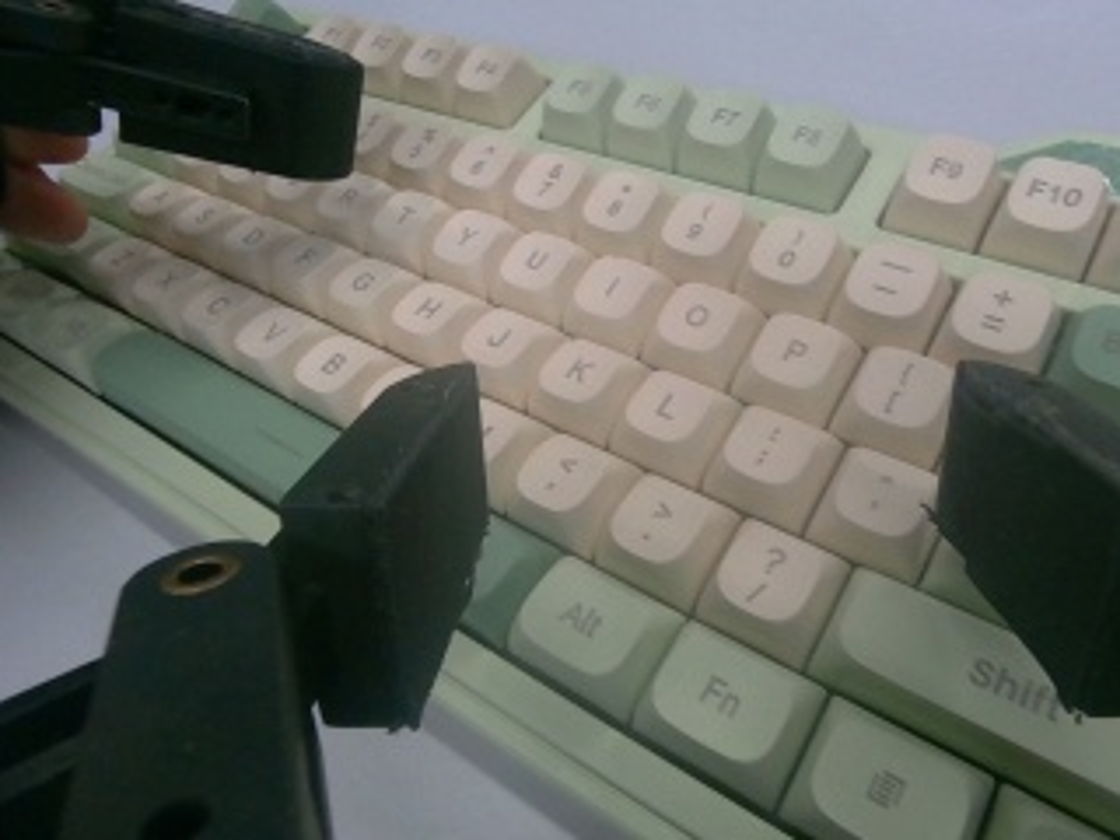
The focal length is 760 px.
If the arm adds an item to the left end of the row formed by the Shift key at (971,659) and the question-mark key at (771,586), which one does it go next to, the question-mark key at (771,586) or the Shift key at (971,659)?
The question-mark key
After mirroring the image left-to-right, would the question-mark key at (771,586) sit to the right or left of the Shift key at (971,659)?
Right
